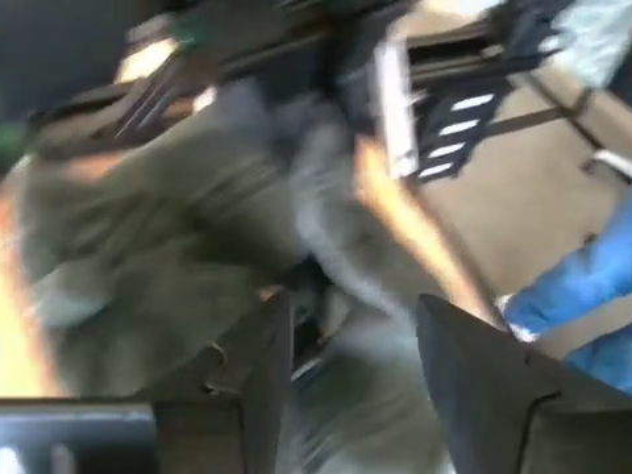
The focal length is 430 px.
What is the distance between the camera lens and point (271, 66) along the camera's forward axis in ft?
0.417

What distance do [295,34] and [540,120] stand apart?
206.6cm

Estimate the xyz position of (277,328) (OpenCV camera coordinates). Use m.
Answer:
(-0.007, 0.018, 0.083)

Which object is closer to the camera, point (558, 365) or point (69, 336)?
point (558, 365)

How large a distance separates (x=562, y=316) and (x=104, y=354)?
46.36 inches

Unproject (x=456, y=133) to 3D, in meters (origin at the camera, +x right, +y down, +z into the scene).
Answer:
(0.191, -0.141, 0.577)

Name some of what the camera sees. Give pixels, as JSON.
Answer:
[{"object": "cap", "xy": [165, 225]}]

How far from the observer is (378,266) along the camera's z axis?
5.84 inches

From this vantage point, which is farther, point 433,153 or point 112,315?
point 433,153

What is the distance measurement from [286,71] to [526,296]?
1183 millimetres

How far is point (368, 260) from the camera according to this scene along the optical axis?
148mm

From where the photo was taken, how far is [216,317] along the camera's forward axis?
5.78 inches

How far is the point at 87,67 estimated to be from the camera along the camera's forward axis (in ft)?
0.307

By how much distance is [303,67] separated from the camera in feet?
0.453

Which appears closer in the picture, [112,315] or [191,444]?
[191,444]

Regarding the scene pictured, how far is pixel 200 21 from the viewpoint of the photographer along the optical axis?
0.116 m

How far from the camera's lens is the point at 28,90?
0.291 ft

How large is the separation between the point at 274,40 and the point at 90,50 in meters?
0.051
